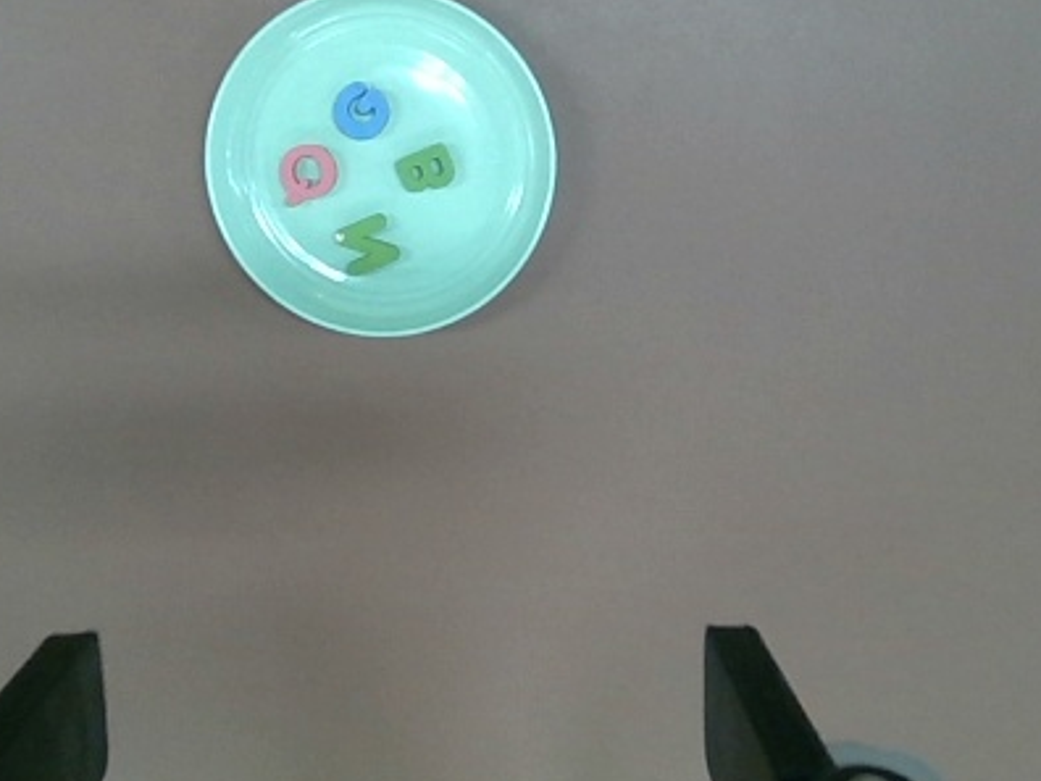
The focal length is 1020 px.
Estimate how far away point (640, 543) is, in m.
0.634
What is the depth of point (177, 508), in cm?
63.7
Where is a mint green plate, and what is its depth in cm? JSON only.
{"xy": [379, 127], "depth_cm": 59.1}
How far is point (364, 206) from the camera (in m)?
0.600
